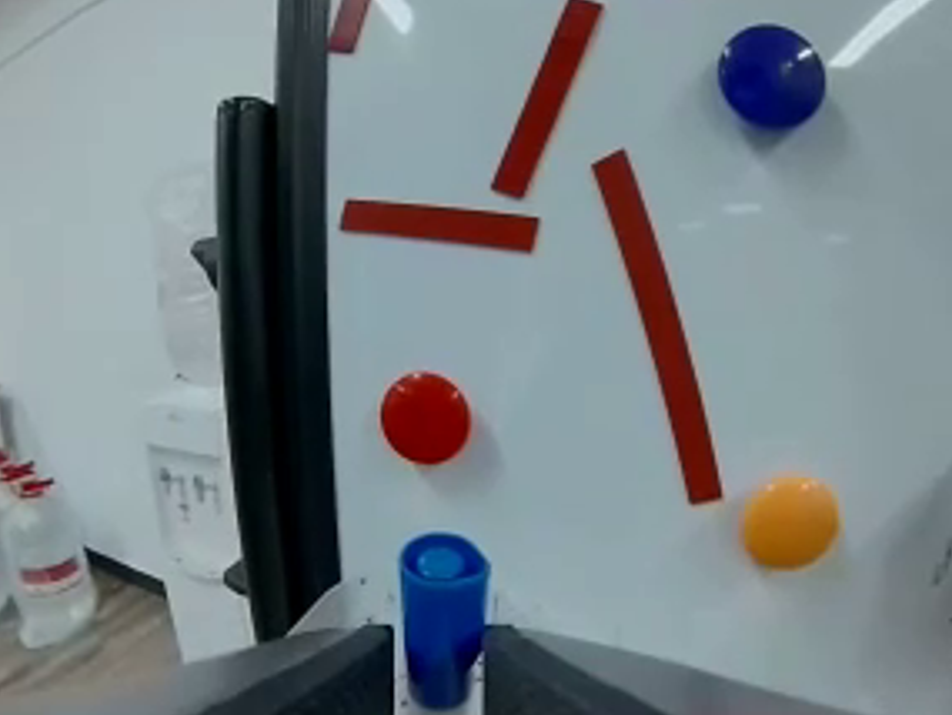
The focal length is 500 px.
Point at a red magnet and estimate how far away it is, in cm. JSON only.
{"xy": [429, 415], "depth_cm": 15.6}
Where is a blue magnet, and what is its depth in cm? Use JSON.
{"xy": [769, 81], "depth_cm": 10.6}
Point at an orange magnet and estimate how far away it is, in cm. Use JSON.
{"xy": [789, 516], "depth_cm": 12.6}
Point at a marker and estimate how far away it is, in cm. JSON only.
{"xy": [445, 616], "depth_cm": 10.2}
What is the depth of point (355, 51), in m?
0.150
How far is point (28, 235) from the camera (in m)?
1.611
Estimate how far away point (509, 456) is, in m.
0.157
